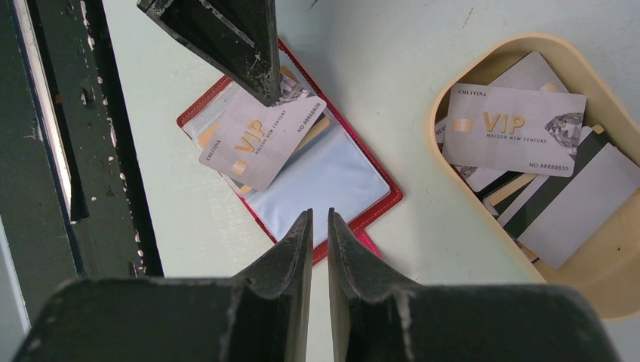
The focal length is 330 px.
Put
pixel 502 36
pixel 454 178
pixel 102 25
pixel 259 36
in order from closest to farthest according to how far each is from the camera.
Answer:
pixel 259 36
pixel 454 178
pixel 502 36
pixel 102 25

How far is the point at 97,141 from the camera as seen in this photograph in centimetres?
26.9

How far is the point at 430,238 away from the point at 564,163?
103 mm

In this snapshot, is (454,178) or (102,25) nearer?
(454,178)

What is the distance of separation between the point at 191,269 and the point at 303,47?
0.204m

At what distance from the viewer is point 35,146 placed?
0.272m

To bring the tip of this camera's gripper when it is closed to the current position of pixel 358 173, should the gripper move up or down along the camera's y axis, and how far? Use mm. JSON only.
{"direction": "up", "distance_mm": 23}

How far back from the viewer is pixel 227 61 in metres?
0.186

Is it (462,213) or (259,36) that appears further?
(462,213)

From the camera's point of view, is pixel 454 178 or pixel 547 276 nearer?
pixel 454 178

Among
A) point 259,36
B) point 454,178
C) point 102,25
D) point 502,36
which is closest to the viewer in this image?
point 259,36

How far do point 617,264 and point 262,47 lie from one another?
0.947 feet

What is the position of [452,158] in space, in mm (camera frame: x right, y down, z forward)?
(87, -15, 219)

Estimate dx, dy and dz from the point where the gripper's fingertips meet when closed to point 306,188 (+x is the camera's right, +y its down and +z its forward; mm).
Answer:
(-11, -12, 99)

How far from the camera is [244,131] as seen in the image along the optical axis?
0.221 metres

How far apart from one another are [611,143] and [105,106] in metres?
0.377

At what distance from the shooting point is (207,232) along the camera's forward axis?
0.887 feet

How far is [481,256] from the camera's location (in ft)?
0.822

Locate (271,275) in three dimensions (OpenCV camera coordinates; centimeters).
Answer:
(-1.2, 2.3, 7.8)

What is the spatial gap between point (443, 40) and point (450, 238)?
14.9cm

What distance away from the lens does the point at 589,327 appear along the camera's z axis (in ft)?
0.102

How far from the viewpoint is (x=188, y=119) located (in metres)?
0.261

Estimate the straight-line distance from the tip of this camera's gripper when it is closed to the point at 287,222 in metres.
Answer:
0.107

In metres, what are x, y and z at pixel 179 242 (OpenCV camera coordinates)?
(-0.121, 0.052, 0.274)

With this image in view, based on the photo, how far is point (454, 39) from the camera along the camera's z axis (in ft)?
0.778

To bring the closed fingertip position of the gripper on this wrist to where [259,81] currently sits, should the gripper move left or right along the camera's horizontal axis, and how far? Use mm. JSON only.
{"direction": "left", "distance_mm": 37}

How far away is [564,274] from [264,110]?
9.83 inches
